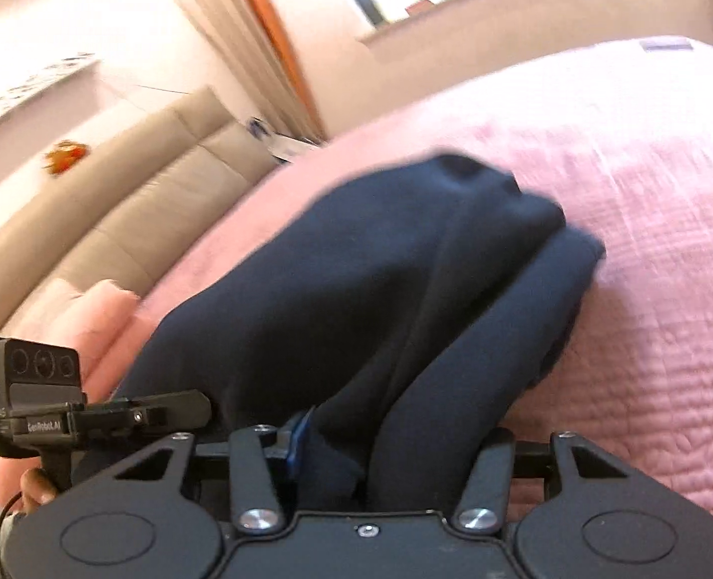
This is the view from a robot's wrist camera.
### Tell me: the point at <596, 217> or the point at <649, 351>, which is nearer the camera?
the point at <649, 351>

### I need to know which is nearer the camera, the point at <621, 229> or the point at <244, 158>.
the point at <621, 229>

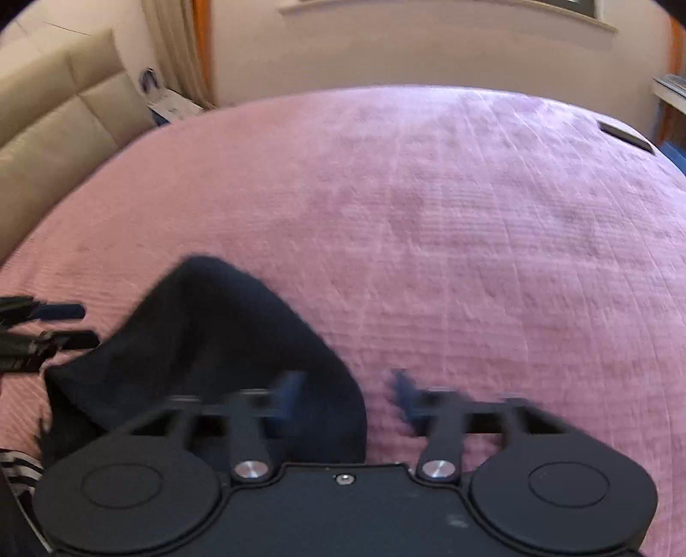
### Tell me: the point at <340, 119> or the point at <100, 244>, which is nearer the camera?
the point at <100, 244>

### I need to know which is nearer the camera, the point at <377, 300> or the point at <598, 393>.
the point at <598, 393>

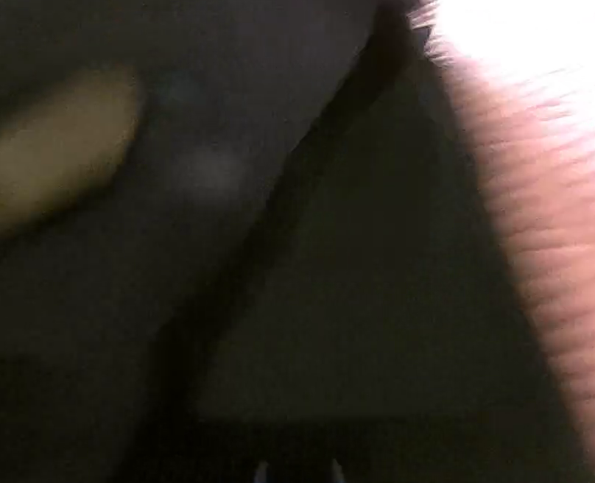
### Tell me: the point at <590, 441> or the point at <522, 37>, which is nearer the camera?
the point at <590, 441>

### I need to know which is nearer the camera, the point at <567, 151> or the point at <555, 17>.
the point at <567, 151>

